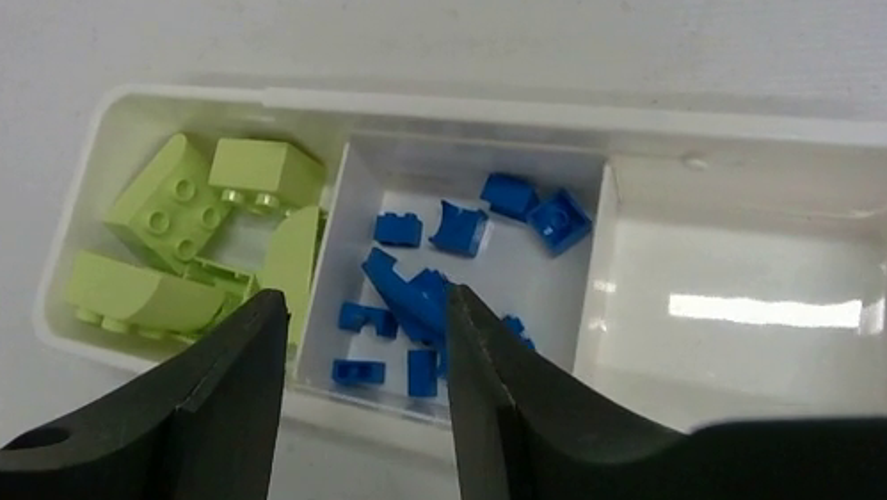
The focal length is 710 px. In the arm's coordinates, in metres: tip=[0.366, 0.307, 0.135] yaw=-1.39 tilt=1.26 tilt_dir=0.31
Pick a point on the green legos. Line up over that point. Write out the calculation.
Green legos: at (199, 242)
Going straight down, the gripper lands at: (491, 368)
Offset right in the image ≈ -0.106 m
Offset up in the image ≈ 0.052 m
Image right, in the arm's axes = (cos(yaw), sin(yaw)) = (cos(-1.39), sin(-1.39)) = (0.180, -0.984)
Image up, in the arm's axes = (-sin(yaw), cos(yaw)) = (0.984, 0.180)
Move = offset right × image right + offset up × image up = -0.106 × (0.180, -0.984) + 0.052 × (0.984, 0.180) = (0.032, 0.114) m
New position = tip + move = (0.366, 0.307) + (0.032, 0.114) = (0.398, 0.421) m
Distance to move = √(0.032² + 0.114²) = 0.118 m
Lined up before the move (within 0.02 m)? 0.118 ≥ 0.02, so no
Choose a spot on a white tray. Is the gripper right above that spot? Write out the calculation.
White tray: at (439, 107)
Going straight down, the gripper lands at: (491, 368)
Offset right in the image ≈ 0.005 m (as if seen from straight overhead; perspective puts the point's pixel left of the landing spot)
Offset up in the image ≈ 0.067 m
Image right, in the arm's axes = (cos(yaw), sin(yaw)) = (cos(-1.39), sin(-1.39)) = (0.180, -0.984)
Image up, in the arm's axes = (-sin(yaw), cos(yaw)) = (0.984, 0.180)
Move = offset right × image right + offset up × image up = 0.005 × (0.180, -0.984) + 0.067 × (0.984, 0.180) = (0.067, 0.007) m
New position = tip + move = (0.366, 0.307) + (0.067, 0.007) = (0.433, 0.314) m
Distance to move = √(0.067² + 0.007²) = 0.067 m
Lined up (within 0.02 m)? 0.067 ≥ 0.02, so no
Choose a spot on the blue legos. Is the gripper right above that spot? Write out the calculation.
Blue legos: at (459, 230)
Going straight down, the gripper lands at: (491, 368)
Offset right in the image ≈ -0.006 m
Offset up in the image ≈ 0.047 m
Image right, in the arm's axes = (cos(yaw), sin(yaw)) = (cos(-1.39), sin(-1.39)) = (0.180, -0.984)
Image up, in the arm's axes = (-sin(yaw), cos(yaw)) = (0.984, 0.180)
Move = offset right × image right + offset up × image up = -0.006 × (0.180, -0.984) + 0.047 × (0.984, 0.180) = (0.045, 0.014) m
New position = tip + move = (0.366, 0.307) + (0.045, 0.014) = (0.411, 0.321) m
Distance to move = √(0.045² + 0.014²) = 0.047 m
Lined up (within 0.02 m)? 0.047 ≥ 0.02, so no
